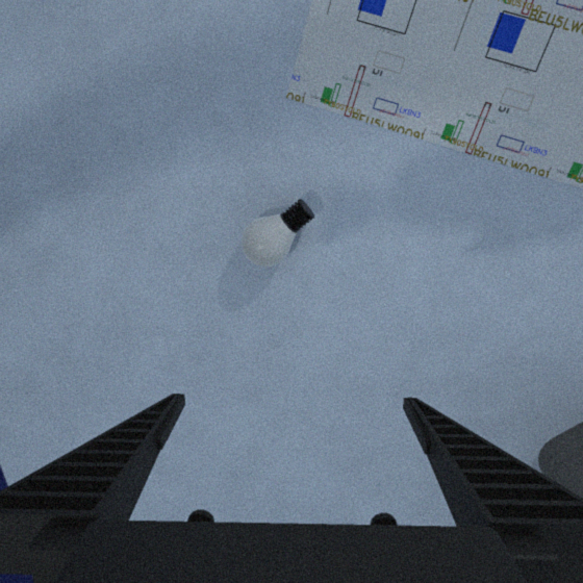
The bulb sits 12 centimetres from the gripper's fingertips.
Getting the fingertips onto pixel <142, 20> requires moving 9 centimetres to the left, 16 centimetres up and 14 centimetres forward.
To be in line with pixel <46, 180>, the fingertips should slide 16 centimetres to the left.
